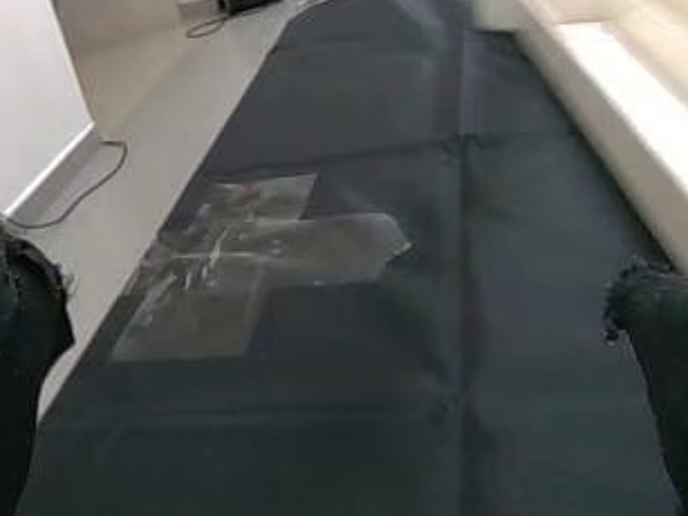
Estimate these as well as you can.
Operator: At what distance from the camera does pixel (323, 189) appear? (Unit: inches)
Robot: approximately 16.3 in
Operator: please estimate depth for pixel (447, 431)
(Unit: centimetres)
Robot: approximately 26.0 cm
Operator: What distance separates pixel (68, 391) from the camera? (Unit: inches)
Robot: approximately 12.3 in
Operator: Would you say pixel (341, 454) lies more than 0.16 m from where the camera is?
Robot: yes
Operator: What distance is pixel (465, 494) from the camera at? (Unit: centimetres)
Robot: approximately 23.9 cm
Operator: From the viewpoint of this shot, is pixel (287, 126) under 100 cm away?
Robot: yes
